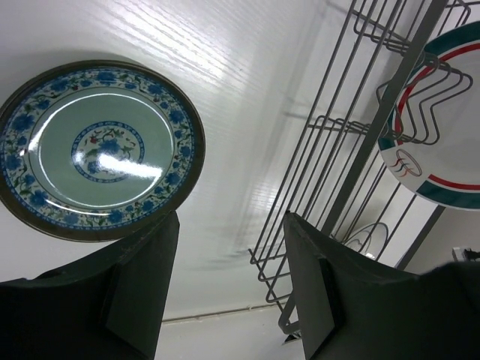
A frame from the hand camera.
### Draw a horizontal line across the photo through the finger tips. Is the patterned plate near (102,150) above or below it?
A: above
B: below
A: above

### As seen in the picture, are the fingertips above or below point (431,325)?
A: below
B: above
B: above

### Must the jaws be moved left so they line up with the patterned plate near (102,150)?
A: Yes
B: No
A: Yes

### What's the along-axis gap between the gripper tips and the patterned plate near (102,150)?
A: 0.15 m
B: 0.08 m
B: 0.08 m

